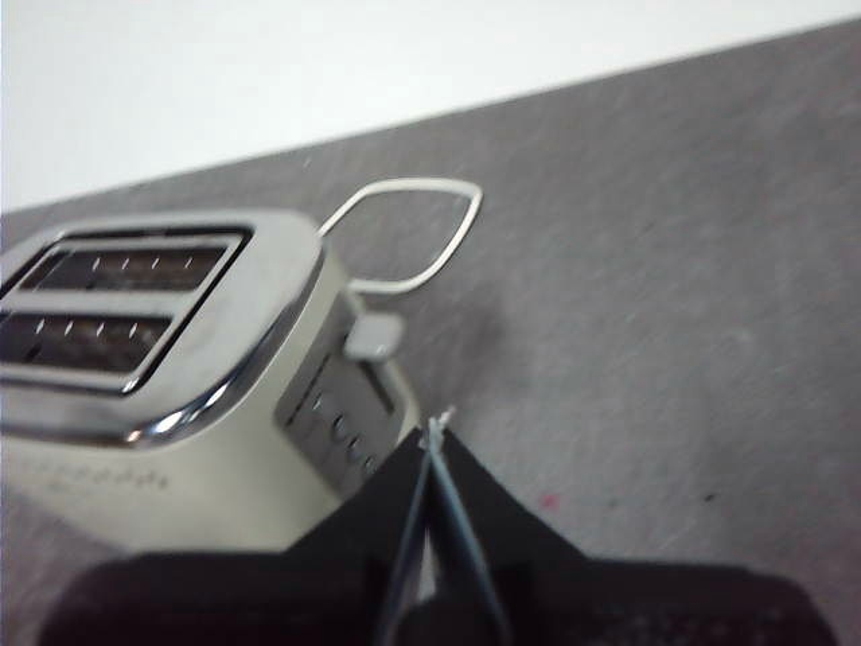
Prompt: Can you see if the toaster at (202, 386) is left of the fingertips?
Response: Yes

Prompt: Can you see if the button at (339, 427) is left of the fingertips?
Response: Yes

Prompt: Given the gripper's current pointing direction, how far ahead of the fingertips is the button at (339, 427)?
Response: 16.2 cm

Prompt: The toaster at (202, 386) — how far ahead of the fingertips along the approach axis?
Response: 11.3 cm

